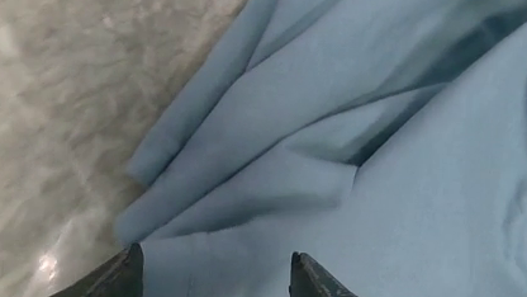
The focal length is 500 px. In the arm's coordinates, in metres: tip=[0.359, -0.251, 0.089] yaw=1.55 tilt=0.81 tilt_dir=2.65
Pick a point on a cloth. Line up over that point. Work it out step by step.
Cloth: pixel (412, 116)
Spot straight below the gripper: (169, 230)
Gap right in the image ≈ 0.120 m
Gap up in the image ≈ 0.045 m
Image right, in the arm's axes = (cos(yaw), sin(yaw)) = (cos(1.55), sin(1.55)) = (0.021, 1.000)
Image up, in the arm's axes = (-sin(yaw), cos(yaw)) = (-1.000, 0.021)
Move = gap right × image right + gap up × image up = 0.120 × (0.021, 1.000) + 0.045 × (-1.000, 0.021) = (-0.042, 0.121) m
Target = tip + move = (0.359, -0.251) + (-0.042, 0.121) = (0.317, -0.130) m
Distance to move = √((-0.042)² + 0.121²) = 0.128 m
Already lined up (within 0.02 m)? 0.128 ≥ 0.02, so no
